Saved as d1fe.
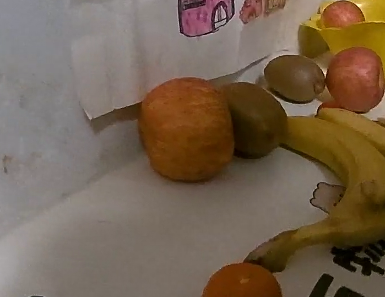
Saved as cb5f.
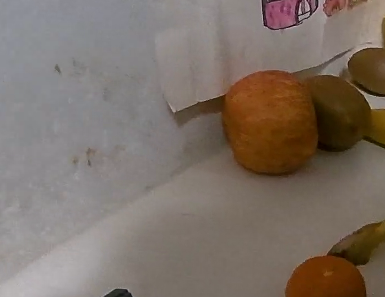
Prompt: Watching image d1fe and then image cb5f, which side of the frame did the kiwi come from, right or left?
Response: Left

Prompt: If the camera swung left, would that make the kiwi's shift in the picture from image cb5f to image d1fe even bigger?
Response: No

